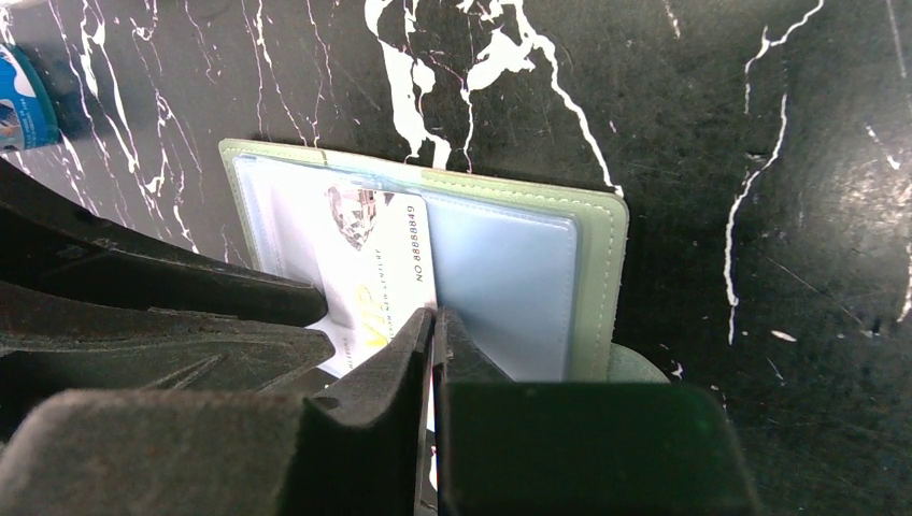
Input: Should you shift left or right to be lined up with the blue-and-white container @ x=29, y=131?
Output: left
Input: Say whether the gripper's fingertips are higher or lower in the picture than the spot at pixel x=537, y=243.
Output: lower
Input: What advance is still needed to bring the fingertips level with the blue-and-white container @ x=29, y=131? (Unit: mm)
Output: approx. 171 millimeters
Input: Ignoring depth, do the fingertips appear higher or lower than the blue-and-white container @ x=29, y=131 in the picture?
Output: lower
